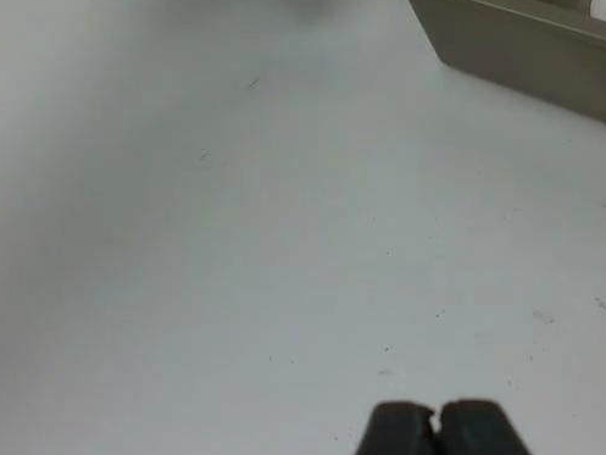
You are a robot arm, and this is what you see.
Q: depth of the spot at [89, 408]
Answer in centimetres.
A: 56.5 centimetres
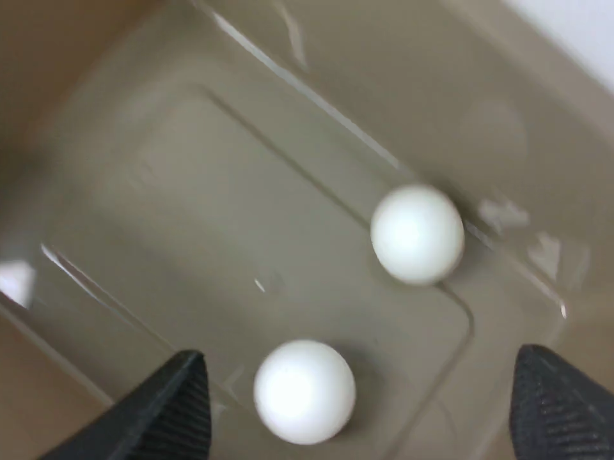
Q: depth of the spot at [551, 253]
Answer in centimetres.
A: 26.7 centimetres
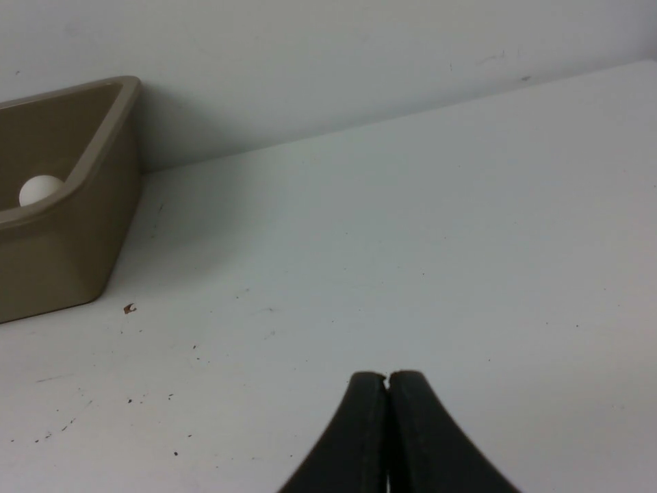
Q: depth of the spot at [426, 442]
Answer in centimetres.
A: 8.7 centimetres
